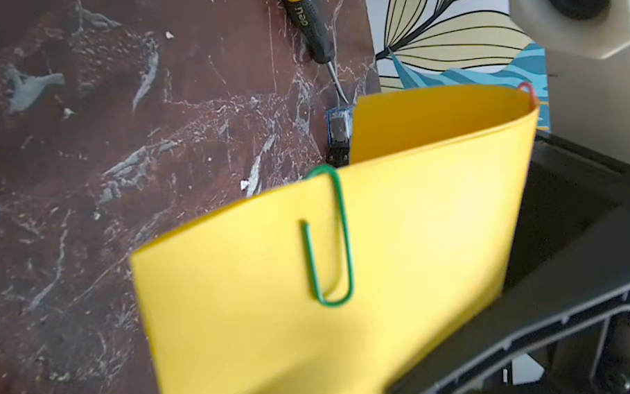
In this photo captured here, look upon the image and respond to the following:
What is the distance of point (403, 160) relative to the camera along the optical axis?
9.0 centimetres

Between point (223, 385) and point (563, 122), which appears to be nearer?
point (223, 385)

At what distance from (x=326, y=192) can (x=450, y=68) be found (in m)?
0.578

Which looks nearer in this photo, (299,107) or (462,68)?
(299,107)

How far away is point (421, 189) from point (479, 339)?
4.3 centimetres

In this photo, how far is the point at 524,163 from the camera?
110 millimetres

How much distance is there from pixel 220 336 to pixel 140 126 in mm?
166

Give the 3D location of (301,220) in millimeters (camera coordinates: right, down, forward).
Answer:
(-2, 4, 83)

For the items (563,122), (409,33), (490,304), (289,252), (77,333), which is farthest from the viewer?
(409,33)

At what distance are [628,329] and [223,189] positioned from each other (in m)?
0.213

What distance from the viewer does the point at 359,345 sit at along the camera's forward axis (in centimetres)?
9.9

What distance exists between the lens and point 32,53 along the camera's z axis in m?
0.172

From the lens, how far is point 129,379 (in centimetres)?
21.7

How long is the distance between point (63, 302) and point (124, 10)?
0.123m

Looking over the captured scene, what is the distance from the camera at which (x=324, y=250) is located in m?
0.087

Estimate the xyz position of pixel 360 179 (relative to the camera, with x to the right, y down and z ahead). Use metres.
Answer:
(0.009, -0.003, 0.087)

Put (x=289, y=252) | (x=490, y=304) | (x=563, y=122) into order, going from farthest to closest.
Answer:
1. (x=563, y=122)
2. (x=490, y=304)
3. (x=289, y=252)

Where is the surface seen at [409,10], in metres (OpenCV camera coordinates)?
(0.122, -0.226, 0.589)

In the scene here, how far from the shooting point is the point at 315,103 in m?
0.416

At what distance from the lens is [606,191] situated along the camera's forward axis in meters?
0.135

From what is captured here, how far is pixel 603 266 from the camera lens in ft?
0.386

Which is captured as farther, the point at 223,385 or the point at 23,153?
the point at 23,153
